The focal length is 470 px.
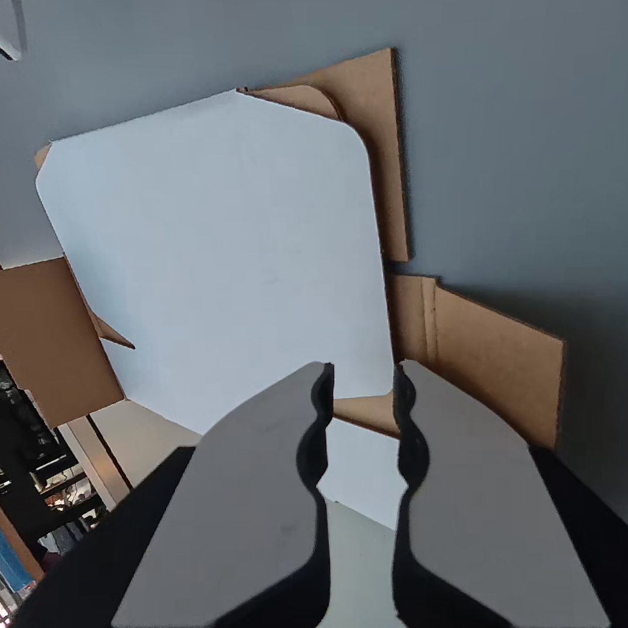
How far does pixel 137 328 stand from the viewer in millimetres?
277

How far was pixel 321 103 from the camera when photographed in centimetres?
13.3

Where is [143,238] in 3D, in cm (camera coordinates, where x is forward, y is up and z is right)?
(23.1, 3.0, -7.5)

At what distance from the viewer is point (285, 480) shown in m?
0.08

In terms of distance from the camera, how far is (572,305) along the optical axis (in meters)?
0.10

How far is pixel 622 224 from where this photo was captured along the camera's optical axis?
0.299 ft

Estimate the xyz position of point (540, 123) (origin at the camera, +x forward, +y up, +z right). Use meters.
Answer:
(0.099, 0.036, 0.045)

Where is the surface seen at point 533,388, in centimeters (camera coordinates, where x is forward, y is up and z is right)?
(10.3, -1.8, 5.1)

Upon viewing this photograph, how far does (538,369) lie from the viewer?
3.97 inches

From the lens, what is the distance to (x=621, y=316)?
95mm

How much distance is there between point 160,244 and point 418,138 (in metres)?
0.14

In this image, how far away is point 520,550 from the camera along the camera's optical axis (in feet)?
0.21

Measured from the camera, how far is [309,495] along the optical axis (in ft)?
0.26
